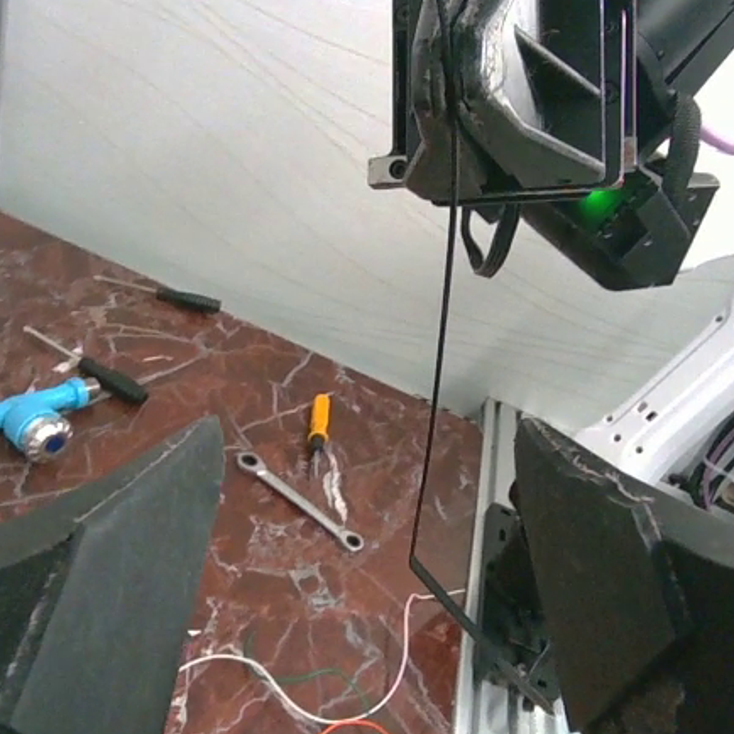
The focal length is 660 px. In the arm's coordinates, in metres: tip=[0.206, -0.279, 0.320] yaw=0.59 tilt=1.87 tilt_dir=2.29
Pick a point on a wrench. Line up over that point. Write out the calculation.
Wrench: pixel (347, 536)
Going straight down, the gripper lands: below the picture
Error right in the picture ≈ 0.109 m
Error up in the picture ≈ 0.281 m
Picture right, in the arm's axes = (cos(yaw), sin(yaw)) = (cos(0.59), sin(0.59)) = (0.831, 0.556)
Picture up, in the arm's axes = (-sin(yaw), cos(yaw)) = (-0.556, 0.831)
Move = error right × picture right + error up × picture up = 0.109 × (0.831, 0.556) + 0.281 × (-0.556, 0.831) = (-0.066, 0.294) m
Goal = tip + move = (0.206, -0.279) + (-0.066, 0.294) = (0.140, 0.015) m
Length of the move = √((-0.066)² + 0.294²) = 0.301 m
Lined up to begin with (within 0.02 m)? 0.301 ≥ 0.02, so no
